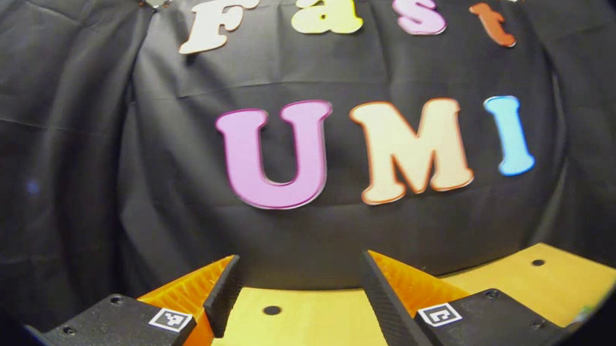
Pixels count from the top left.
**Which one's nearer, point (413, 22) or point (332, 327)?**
point (332, 327)

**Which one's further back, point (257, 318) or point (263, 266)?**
point (263, 266)

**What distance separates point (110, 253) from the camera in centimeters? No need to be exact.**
54

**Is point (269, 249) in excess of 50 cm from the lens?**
yes

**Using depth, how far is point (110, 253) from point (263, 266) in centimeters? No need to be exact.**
50

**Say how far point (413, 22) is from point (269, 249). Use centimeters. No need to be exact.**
100

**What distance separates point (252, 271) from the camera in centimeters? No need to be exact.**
71

